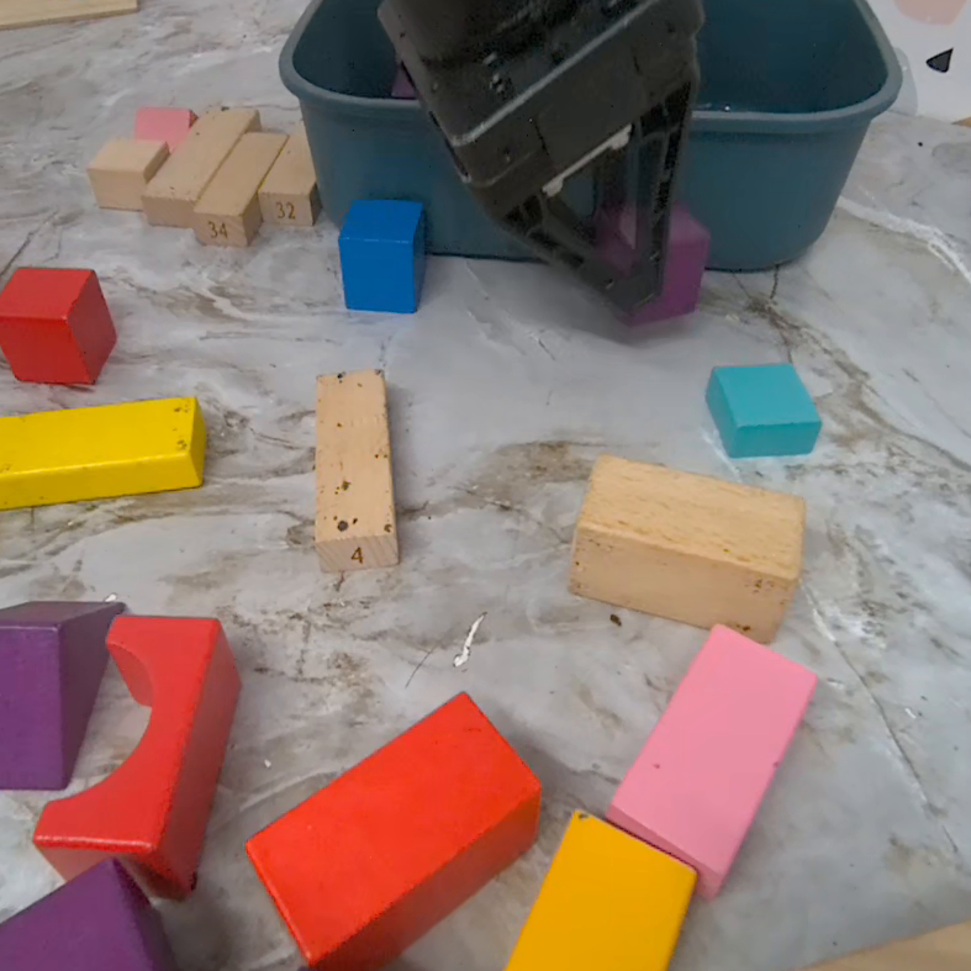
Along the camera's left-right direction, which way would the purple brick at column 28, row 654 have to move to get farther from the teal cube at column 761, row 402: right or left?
Left
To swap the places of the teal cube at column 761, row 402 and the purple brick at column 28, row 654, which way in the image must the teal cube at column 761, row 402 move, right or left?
Left
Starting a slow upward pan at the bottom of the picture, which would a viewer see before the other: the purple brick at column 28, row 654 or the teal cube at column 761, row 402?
The purple brick
